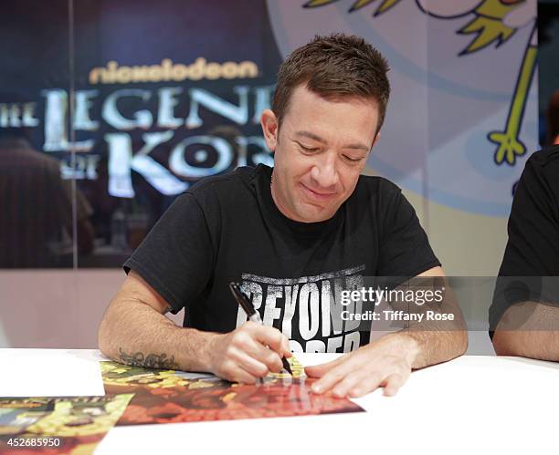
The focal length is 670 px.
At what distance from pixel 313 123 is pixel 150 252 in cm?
46

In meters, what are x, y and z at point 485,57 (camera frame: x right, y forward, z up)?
(1.07, 3.45, 0.88)

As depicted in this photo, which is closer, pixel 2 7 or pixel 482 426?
pixel 482 426

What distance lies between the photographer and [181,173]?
141 inches

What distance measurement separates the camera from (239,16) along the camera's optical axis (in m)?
3.54

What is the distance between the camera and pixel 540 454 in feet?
2.63

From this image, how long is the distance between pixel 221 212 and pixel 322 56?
433mm

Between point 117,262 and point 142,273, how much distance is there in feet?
7.41

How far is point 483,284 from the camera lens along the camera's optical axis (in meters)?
3.54

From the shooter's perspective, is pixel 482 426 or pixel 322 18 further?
pixel 322 18

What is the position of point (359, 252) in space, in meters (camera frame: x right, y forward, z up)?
(0.19, 1.62, -0.06)

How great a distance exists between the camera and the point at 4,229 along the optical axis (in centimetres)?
371

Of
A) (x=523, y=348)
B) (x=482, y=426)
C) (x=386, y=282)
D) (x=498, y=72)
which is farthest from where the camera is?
(x=498, y=72)

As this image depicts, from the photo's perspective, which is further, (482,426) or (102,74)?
(102,74)

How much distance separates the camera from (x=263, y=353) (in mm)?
1111

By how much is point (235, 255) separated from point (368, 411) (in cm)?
69

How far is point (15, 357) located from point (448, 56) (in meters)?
2.78

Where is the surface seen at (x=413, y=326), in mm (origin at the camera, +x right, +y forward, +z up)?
(286, 1423, -213)

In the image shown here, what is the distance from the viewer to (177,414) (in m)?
0.92

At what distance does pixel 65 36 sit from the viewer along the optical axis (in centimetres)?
362

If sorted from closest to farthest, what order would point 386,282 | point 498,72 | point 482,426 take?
1. point 482,426
2. point 386,282
3. point 498,72

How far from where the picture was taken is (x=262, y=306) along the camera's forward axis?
4.97 ft

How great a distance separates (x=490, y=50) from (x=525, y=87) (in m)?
0.26
